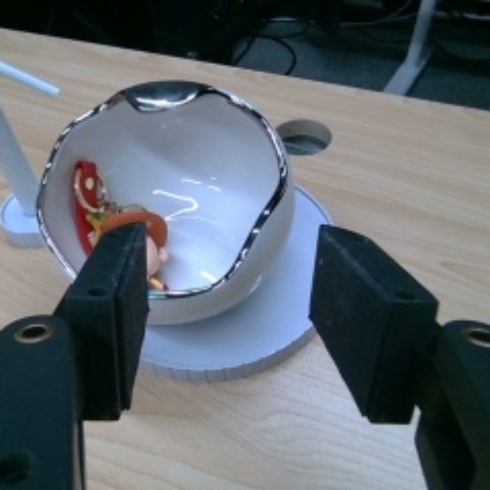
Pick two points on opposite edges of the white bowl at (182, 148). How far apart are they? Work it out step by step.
True span ≈ 13.4 cm
Edges: (63, 133), (275, 257)
Apparent span = √((275 - 63)² + (257 - 133)²) = 246 px
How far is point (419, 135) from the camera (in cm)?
35.5
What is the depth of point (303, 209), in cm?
30.3
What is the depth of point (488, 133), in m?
0.345
